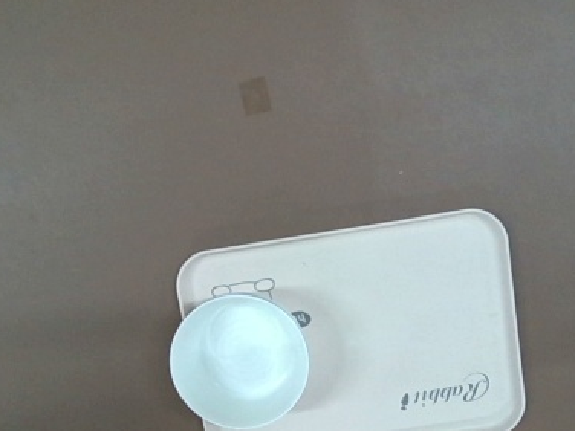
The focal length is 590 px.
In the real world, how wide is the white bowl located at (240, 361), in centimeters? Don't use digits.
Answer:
Twelve centimetres
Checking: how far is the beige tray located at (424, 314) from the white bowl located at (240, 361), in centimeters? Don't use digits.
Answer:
Eighteen centimetres
